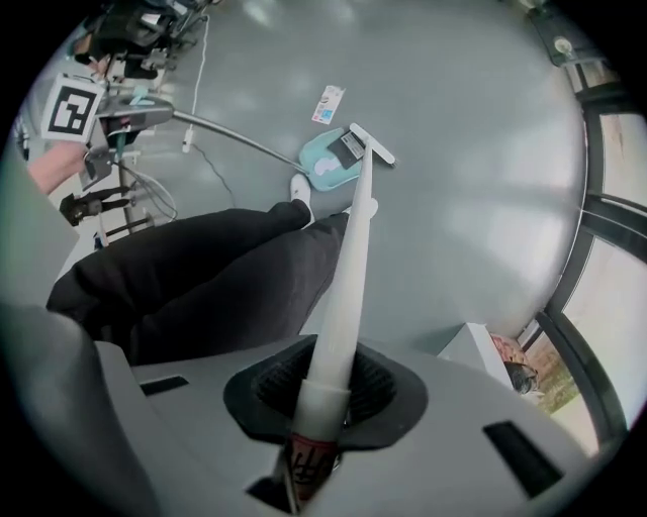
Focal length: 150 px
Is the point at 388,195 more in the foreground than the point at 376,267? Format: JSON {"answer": true}
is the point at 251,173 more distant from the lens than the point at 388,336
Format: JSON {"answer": false}
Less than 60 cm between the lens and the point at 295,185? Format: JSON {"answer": false}
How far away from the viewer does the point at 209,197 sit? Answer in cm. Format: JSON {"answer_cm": 98.3}
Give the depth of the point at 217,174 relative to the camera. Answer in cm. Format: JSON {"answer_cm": 87.9}
